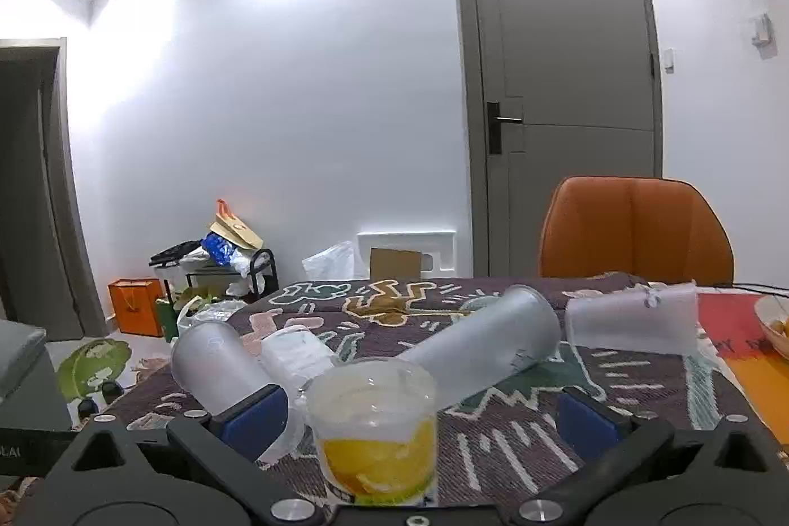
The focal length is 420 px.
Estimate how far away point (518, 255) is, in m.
1.837
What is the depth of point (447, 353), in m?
0.360
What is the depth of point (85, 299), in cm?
213.1
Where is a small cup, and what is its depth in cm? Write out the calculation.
Position in the image: (372, 413)
Edges: (313, 433), (435, 431)
Size in the image = sqrt((435 - 313)^2 + (433 - 431)^2) = 122 px
True size: about 5.4 cm
Distance = focal length * true size / size in the image = 420 * 5.4 / 122 = 18.6 cm
